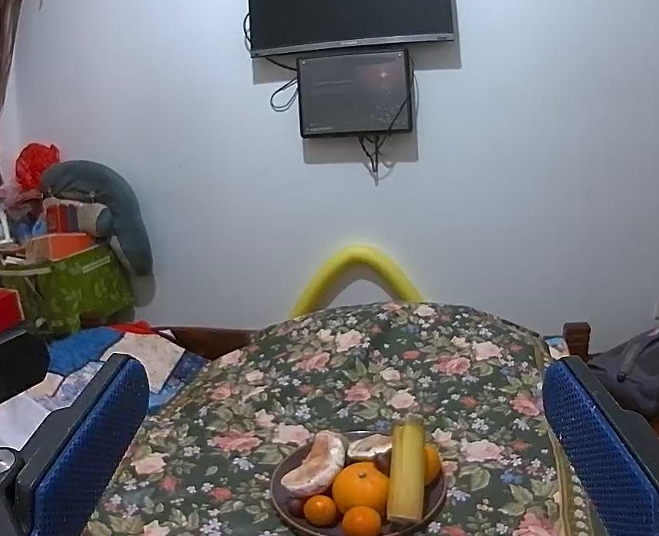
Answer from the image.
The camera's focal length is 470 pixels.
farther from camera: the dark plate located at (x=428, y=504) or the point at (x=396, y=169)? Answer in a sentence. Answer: Of the dark plate located at (x=428, y=504) and the point at (x=396, y=169), the more distant from the viewpoint is the point at (x=396, y=169).
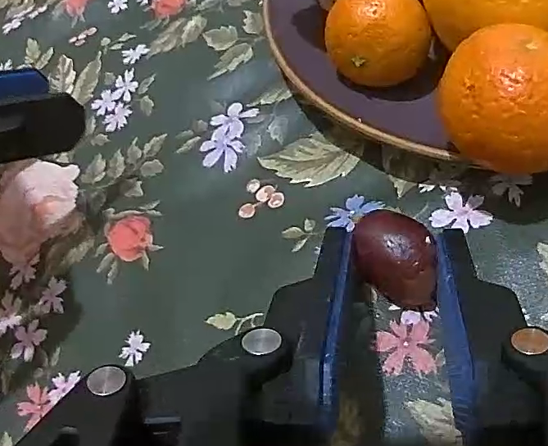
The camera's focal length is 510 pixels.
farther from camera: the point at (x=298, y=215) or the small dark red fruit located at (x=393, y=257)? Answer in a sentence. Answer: Of the point at (x=298, y=215) and the small dark red fruit located at (x=393, y=257), the more distant from the viewpoint is the point at (x=298, y=215).
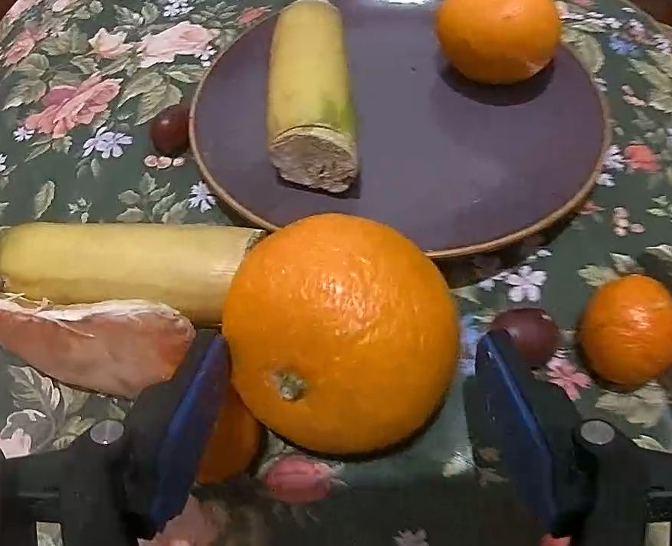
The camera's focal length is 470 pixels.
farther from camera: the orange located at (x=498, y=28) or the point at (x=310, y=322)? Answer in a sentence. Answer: Of the orange located at (x=498, y=28) and the point at (x=310, y=322), the more distant from the viewpoint is the orange located at (x=498, y=28).
